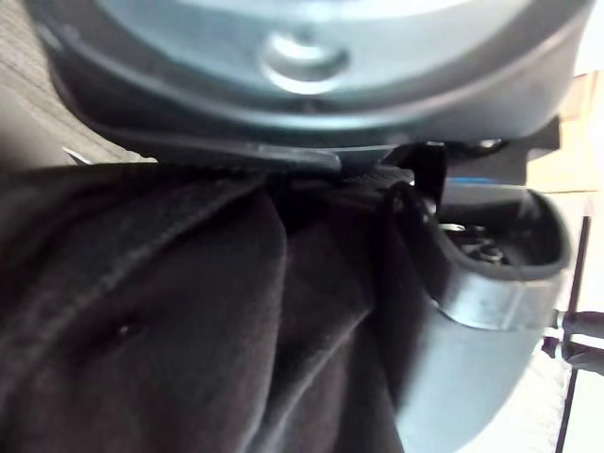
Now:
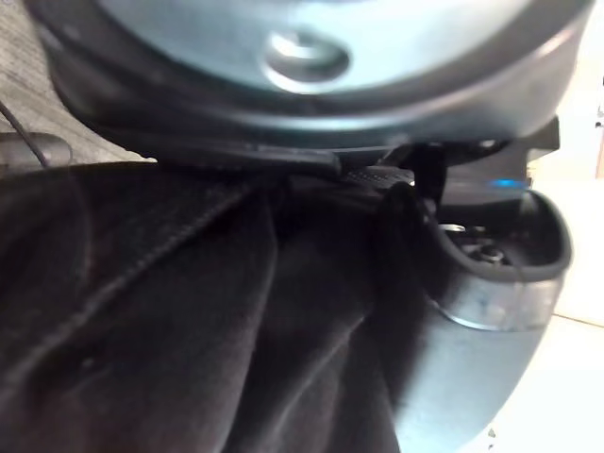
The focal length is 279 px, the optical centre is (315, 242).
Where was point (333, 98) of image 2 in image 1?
moved
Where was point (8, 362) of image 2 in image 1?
on the gripper
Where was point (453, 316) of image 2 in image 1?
moved
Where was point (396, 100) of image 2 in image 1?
moved
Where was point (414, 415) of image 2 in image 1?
moved
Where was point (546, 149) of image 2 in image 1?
on the gripper
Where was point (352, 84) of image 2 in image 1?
moved
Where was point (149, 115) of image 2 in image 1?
on the gripper
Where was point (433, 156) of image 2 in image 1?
on the gripper
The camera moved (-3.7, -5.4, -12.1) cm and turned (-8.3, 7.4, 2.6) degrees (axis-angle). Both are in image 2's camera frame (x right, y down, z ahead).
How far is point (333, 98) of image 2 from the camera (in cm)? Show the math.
In image 1: it moved, so can't triangulate
Estimated depth ≈ 4.9 cm
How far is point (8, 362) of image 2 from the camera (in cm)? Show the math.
In image 1: it moves with the camera, so can't triangulate
Estimated depth ≈ 3.7 cm
